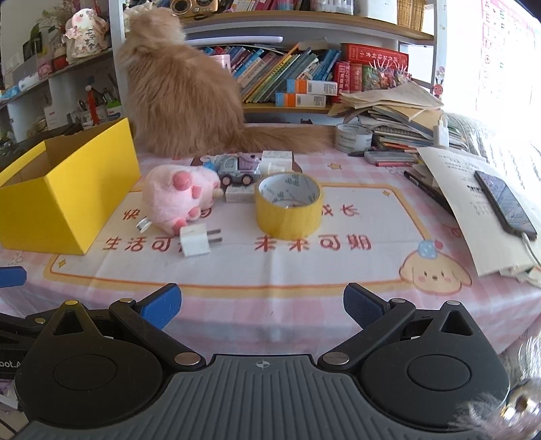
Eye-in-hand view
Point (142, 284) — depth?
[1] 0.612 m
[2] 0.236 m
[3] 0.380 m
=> 2
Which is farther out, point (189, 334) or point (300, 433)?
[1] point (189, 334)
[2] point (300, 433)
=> 1
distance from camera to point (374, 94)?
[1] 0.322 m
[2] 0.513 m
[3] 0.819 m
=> 2
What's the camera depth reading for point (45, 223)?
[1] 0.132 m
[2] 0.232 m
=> 2
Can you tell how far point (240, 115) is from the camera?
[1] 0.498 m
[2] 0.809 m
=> 1
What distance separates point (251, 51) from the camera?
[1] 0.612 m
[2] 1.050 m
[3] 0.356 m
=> 1
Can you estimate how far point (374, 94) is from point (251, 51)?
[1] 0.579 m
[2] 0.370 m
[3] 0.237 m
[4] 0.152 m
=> 2
